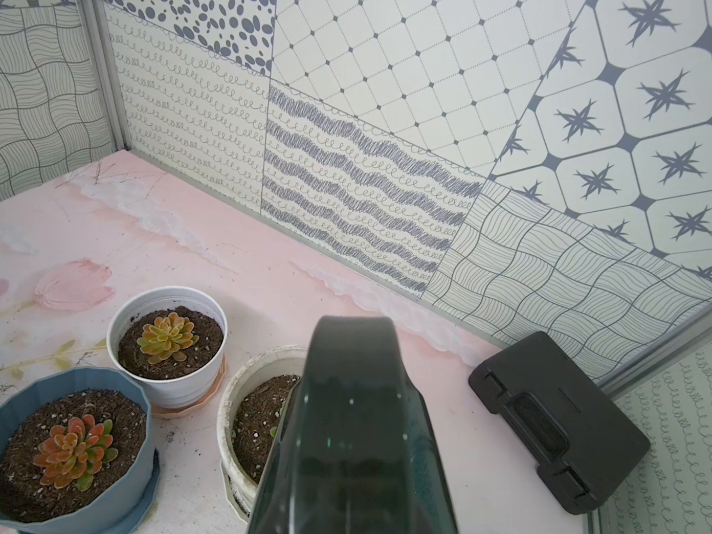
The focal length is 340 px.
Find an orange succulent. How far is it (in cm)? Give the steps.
Location: (77, 450)
Endpoints: (51, 429), (97, 471)
Size in the image = sqrt((97 - 51)**2 + (471 - 429)**2) = 62 px
Real size ~ 6.1 cm
Distance from the camera = focal length * real size / size in the image = 340 * 6.1 / 62 = 33.5 cm
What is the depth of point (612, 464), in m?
0.507
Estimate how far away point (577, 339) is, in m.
0.660
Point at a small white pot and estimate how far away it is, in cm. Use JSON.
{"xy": [176, 393], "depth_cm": 40.0}
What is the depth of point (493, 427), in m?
0.576
